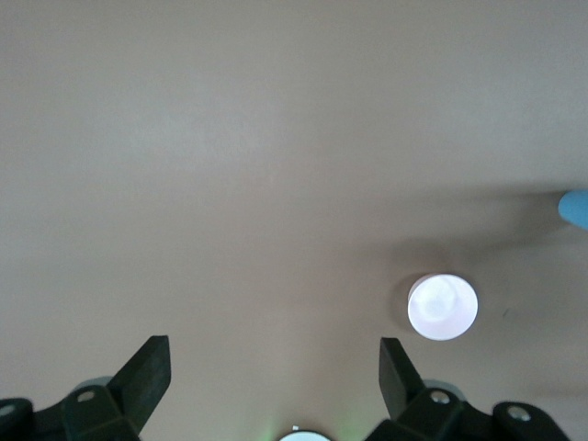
<question>What's the range from the camera to the spot at pixel (86,54)? No need to be exact. Answer in a sentence.</question>
<answer>The spot at pixel (86,54) is at a depth of 61 cm.</answer>
<question>the depth at the spot at pixel (383,331)? No need to be exact. Answer in a sentence.</question>
<answer>The distance from the camera to the spot at pixel (383,331) comes out to 67 cm.</answer>
<question>So how far is the spot at pixel (240,374) from the spot at pixel (86,54)? No need to be exact. Answer in a sentence.</question>
<answer>The estimated distance from the spot at pixel (86,54) to the spot at pixel (240,374) is 64 cm.</answer>
